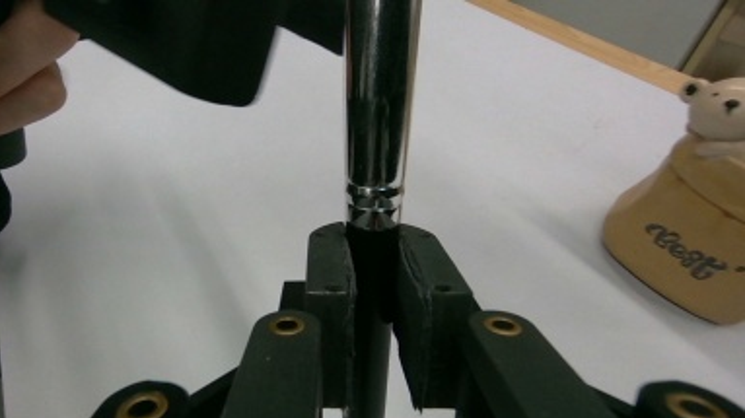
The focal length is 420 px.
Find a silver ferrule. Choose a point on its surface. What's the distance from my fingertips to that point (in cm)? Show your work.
Where the fingertips would meet: at (364, 265), depth ≈ 11.2 cm
Silver ferrule: at (376, 94), depth ≈ 6.8 cm
Forward = object depth - fingertip depth = 6.8 - 11.2 = -4.4 cm
Right of the fingertips ≈ -0.2 cm
Down from the fingertips ≈ -3.1 cm
Distance = √(forward² + right² + down²) = √((-4.4)² + (-0.2)² + (-3.1)²) = 5.4 cm
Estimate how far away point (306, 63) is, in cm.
38.5
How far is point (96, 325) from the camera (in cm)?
20.5
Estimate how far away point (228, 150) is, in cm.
29.8
